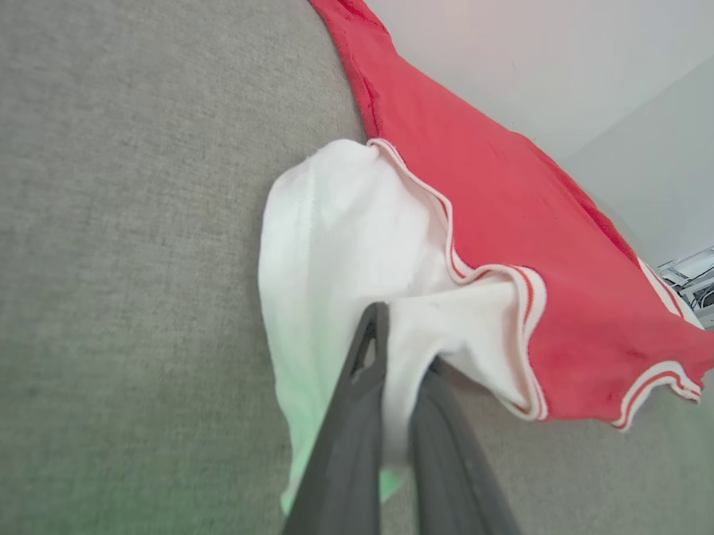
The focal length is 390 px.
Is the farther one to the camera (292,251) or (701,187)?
(701,187)

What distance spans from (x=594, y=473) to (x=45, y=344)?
0.857ft

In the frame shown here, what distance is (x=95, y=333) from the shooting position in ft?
0.393

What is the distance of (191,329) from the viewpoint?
133 millimetres

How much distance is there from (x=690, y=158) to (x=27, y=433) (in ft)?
3.563

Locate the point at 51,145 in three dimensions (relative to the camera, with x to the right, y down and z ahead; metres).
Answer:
(-0.101, -0.041, 0.135)

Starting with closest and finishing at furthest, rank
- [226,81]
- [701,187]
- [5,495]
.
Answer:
[5,495] → [226,81] → [701,187]

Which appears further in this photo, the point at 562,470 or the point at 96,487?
the point at 562,470

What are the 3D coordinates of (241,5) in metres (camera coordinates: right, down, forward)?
(-0.067, -0.151, 0.226)

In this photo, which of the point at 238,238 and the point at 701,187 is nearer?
the point at 238,238

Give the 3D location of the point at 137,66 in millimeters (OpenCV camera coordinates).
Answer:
(-91, -84, 168)

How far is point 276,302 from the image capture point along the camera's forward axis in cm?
14.1

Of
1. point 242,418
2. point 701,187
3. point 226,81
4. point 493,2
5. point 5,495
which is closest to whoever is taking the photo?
point 5,495

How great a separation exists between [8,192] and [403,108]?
7.58 inches

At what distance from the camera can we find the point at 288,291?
0.463 ft

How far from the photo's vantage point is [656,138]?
29.16 inches

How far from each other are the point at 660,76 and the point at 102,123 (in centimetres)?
78.3

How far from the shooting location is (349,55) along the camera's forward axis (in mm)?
249

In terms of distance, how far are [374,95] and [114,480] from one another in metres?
0.217

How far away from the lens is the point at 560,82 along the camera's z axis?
575 mm

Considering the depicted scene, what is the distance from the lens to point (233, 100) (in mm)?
187

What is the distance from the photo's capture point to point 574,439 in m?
0.216

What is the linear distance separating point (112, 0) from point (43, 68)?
59 millimetres
